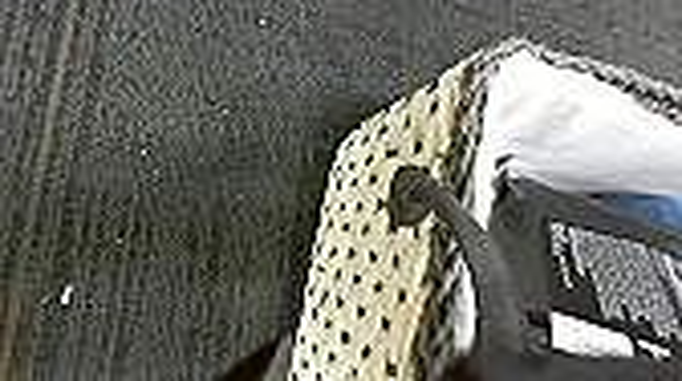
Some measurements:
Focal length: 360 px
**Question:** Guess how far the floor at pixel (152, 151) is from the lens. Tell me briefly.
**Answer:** Close to 264 millimetres.

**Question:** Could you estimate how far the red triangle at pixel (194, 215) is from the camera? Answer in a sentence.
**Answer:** This image doesn't seem to have a red triangle in it.

